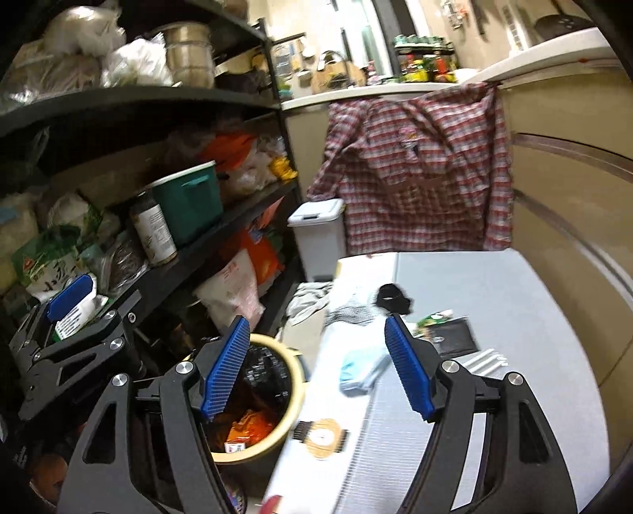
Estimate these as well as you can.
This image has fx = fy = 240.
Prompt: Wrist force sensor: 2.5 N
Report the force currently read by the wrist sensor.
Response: 2.5 N

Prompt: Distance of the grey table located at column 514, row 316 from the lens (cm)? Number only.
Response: 32.7

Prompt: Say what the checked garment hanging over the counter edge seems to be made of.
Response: It seems to be made of woven fabric, probably cotton.

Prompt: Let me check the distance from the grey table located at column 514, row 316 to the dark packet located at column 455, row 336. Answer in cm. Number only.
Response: 14.2

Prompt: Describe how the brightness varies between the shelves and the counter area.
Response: Shelves are dim, counter area is brighter

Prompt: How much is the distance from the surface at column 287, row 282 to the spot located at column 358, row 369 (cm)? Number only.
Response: 72.4

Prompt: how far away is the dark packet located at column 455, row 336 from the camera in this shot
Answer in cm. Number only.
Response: 33.1

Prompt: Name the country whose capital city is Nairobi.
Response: Kenya

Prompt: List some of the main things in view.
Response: Table, shirt, dark shelves, bin, bags, watch, gripper

